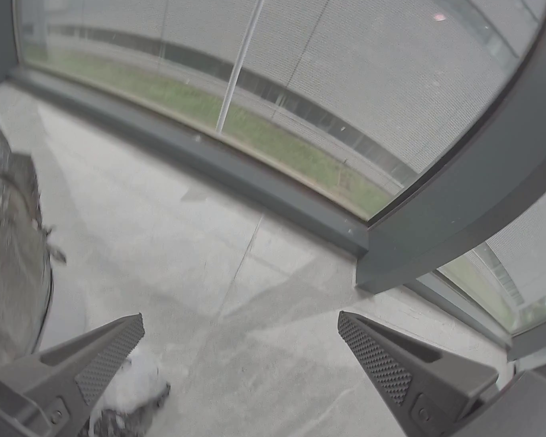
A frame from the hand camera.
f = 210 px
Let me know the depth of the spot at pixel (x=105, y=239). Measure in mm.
I'd estimate 276 mm.
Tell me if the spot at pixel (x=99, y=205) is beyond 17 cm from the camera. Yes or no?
Yes.
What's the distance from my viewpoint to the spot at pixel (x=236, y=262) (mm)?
Estimated at 365 mm.
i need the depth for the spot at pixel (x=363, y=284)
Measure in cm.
43.8 cm from the camera.
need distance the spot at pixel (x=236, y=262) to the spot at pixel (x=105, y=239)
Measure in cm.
Best guess: 23.5 cm.
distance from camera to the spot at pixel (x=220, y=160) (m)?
I'd say 0.427 m.
